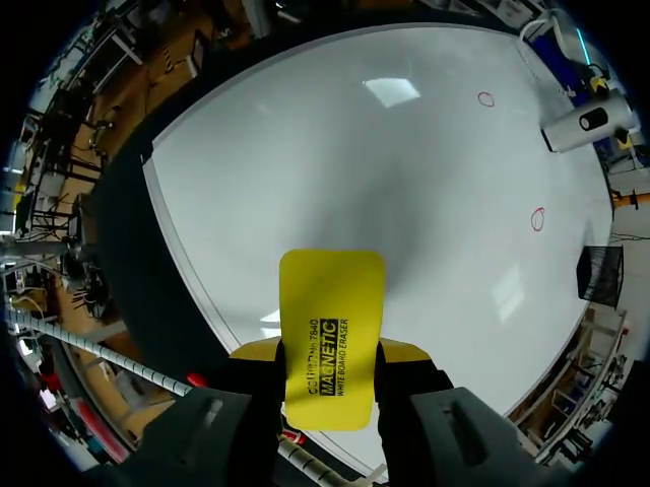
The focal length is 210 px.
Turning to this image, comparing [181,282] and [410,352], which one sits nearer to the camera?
[410,352]

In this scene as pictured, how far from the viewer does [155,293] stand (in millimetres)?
165

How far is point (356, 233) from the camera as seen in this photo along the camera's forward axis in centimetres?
16.3

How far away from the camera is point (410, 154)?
0.16 metres

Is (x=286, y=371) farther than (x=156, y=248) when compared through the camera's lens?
No

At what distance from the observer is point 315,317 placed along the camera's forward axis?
9.0cm

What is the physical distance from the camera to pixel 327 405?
88 mm

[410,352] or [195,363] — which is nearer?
[410,352]

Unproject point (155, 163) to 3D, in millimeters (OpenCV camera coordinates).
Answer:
(-189, -92, 161)

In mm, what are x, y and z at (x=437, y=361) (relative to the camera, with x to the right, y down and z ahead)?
(101, 108, 164)

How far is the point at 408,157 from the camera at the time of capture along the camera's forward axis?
16.2 centimetres

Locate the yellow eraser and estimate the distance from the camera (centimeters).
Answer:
(332, 305), 9.0 centimeters

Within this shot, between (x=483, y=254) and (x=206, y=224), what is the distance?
9.89 inches

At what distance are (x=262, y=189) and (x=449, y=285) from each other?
6.96 inches

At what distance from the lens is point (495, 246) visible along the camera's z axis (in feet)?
0.53

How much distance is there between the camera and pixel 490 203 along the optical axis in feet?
0.53

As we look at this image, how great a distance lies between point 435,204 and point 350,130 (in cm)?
9.5
